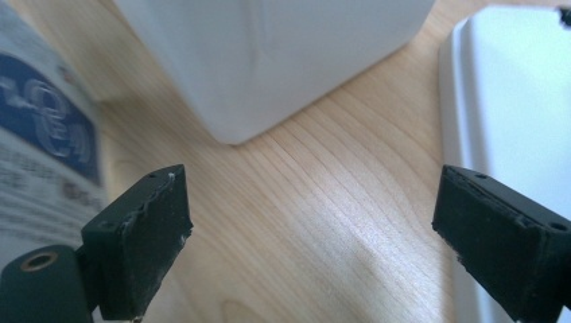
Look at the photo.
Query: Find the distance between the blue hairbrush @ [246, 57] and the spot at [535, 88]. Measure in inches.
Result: Not found
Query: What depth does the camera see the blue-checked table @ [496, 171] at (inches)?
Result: Not found
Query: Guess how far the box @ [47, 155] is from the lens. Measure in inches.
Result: About 4.8 inches
